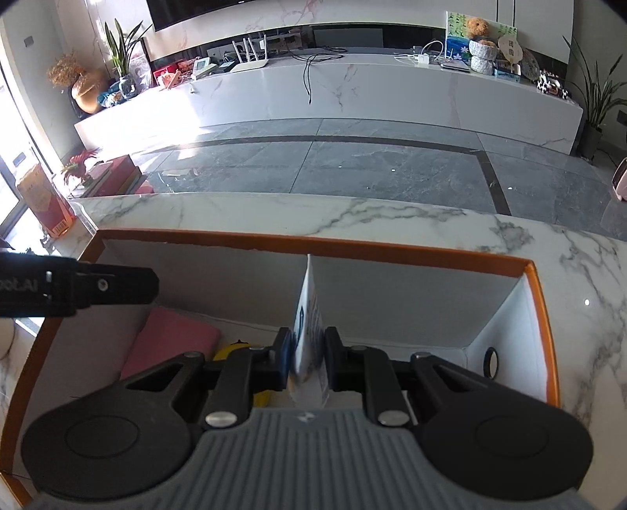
distance from camera to point x=328, y=179: 1.04 m
distance from camera to point x=496, y=181: 0.94 m
distance camera to point x=447, y=81: 1.04 m
point x=506, y=207 or point x=377, y=357 farther away: Point x=506, y=207
